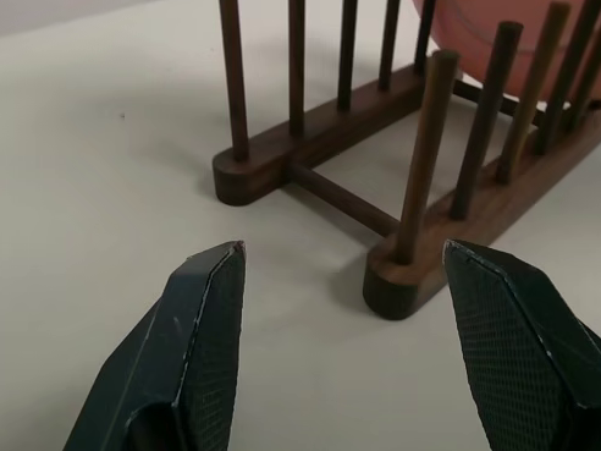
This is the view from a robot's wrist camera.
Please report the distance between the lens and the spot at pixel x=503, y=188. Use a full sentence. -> Seen from the camera, the spot at pixel x=503, y=188 lies at a depth of 21.2 centimetres.
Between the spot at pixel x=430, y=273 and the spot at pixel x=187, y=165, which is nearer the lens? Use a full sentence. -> Comparing the spot at pixel x=187, y=165 and the spot at pixel x=430, y=273, the smaller distance from the camera belongs to the spot at pixel x=430, y=273.
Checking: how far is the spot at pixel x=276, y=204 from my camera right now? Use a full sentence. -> Measured from the camera, the spot at pixel x=276, y=204 is 22.9 centimetres away.
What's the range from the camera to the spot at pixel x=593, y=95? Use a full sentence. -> The estimated depth of the spot at pixel x=593, y=95 from the camera is 26.2 centimetres.
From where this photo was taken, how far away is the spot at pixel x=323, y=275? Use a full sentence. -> The spot at pixel x=323, y=275 appears at a camera distance of 19.3 centimetres.
